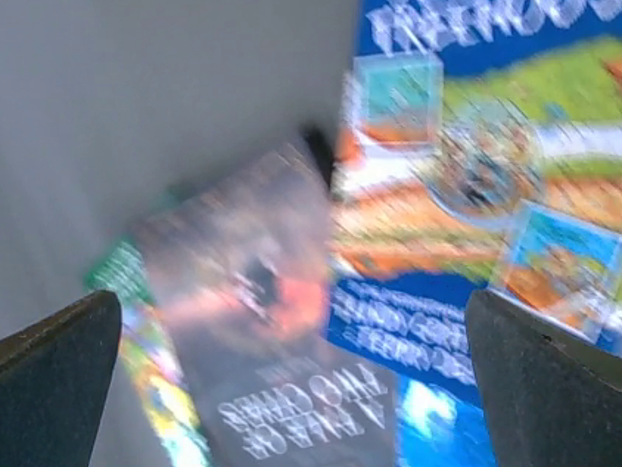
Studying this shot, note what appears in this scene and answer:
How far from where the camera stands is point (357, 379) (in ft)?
1.06

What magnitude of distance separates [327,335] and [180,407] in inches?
7.89

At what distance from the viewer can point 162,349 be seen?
0.43 metres

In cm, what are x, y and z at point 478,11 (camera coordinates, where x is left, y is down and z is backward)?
(-6.3, -8.4, -21.6)

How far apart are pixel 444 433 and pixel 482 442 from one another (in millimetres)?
18

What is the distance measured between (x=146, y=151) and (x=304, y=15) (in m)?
0.18

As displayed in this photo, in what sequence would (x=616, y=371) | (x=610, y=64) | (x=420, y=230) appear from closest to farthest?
1. (x=616, y=371)
2. (x=610, y=64)
3. (x=420, y=230)

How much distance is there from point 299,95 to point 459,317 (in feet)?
0.51

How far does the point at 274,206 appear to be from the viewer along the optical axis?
12.82 inches

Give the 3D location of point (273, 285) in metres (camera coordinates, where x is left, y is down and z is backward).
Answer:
(0.022, 0.030, -0.337)

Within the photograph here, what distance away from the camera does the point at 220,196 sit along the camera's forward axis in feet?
1.12

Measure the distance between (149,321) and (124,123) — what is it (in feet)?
0.50

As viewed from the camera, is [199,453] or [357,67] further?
[199,453]

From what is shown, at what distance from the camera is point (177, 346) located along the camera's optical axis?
37.2 centimetres

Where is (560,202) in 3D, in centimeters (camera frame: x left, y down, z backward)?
(-8.9, -1.1, -20.5)

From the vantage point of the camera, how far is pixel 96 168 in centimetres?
47.9

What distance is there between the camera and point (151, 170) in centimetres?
43.0

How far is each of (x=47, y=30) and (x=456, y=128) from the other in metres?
0.39

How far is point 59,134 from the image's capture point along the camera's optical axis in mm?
504

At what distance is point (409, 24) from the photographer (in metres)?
0.24

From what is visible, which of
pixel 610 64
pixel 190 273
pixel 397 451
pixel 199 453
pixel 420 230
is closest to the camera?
pixel 610 64

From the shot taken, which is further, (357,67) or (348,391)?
(348,391)

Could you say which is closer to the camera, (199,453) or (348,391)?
(348,391)
